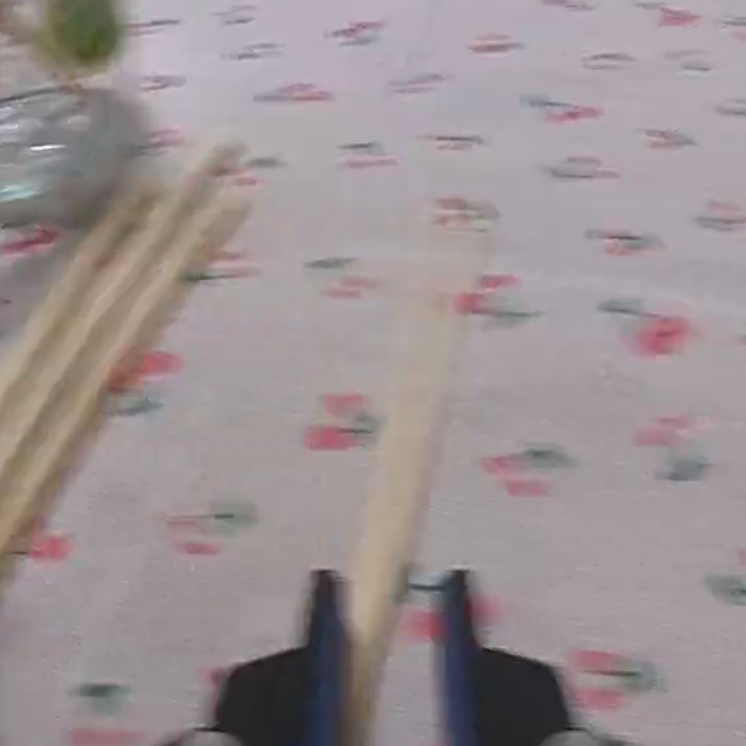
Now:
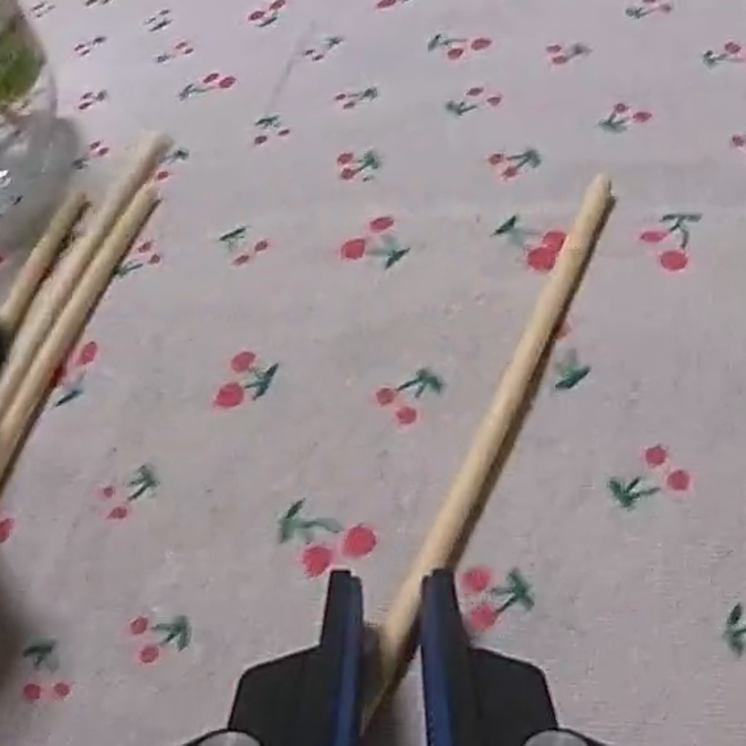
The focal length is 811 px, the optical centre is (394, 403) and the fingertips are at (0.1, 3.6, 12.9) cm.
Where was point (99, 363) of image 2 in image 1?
[173, 376]
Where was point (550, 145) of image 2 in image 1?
[650, 229]
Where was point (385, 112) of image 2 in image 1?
[485, 162]
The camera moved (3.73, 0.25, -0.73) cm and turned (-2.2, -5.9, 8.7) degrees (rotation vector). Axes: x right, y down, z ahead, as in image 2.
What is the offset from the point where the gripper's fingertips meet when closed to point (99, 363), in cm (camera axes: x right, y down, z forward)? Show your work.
Match in image 1: (173, 376)
Lens distortion: small
With the camera's turn undone = (173, 376) rotated by (2.2, 5.9, -8.7) degrees = (256, 373)
Parallax in x = 256 - 99 = 157 px
Pixels from centre = 256 - 394 = -138 px
Depth = (focal length * move right - pixels from centre * move ahead) / parallax = (811 * 3.73 - (-138) * (-0.73)) / 157 = (3025.03 - 100.74) / 157 = 2924.29 / 157 = 18.6 cm
Right of the camera: about -7.1 cm
Down from the camera: about -1.0 cm
Offset = (right, down, depth) - fingertips = (-7.1, -1.0, 18.6) - (0.1, 3.6, 12.9) = (-7.2, -4.6, 5.7) cm
Between the fingers? no
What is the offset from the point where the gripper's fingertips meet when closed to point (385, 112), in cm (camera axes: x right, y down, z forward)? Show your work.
Match in image 1: (485, 162)
Lens distortion: small
With the camera's turn undone = (485, 162) rotated by (2.2, 5.9, -8.7) degrees = (531, 106)
Parallax in x = 531 - 385 = 146 px
Pixels from centre = 531 - 394 = 137 px
Depth = (focal length * move right - pixels from centre * move ahead) / parallax = (811 * 3.73 - 137 * (-0.73)) / 146 = (3025.03 - (-100.01)) / 146 = 3125.04 / 146 = 21.4 cm
Right of the camera: about -0.2 cm
Down from the camera: about -8.1 cm
Offset = (right, down, depth) - fingertips = (-0.2, -8.1, 21.4) - (0.1, 3.6, 12.9) = (-0.3, -11.7, 8.5) cm
Between the fingers? no
